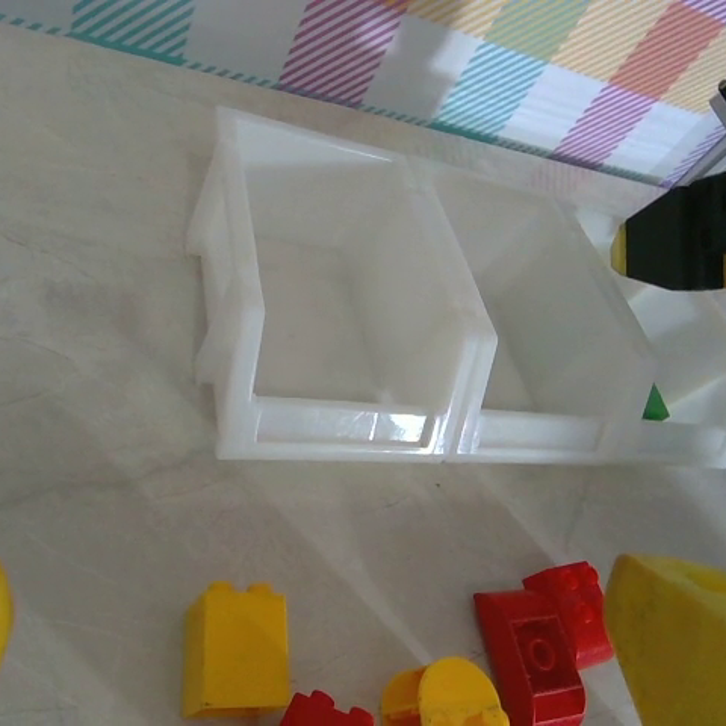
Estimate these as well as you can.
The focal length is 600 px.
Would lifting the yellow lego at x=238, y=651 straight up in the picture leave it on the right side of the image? no
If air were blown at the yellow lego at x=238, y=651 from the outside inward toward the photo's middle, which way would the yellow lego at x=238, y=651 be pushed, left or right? right
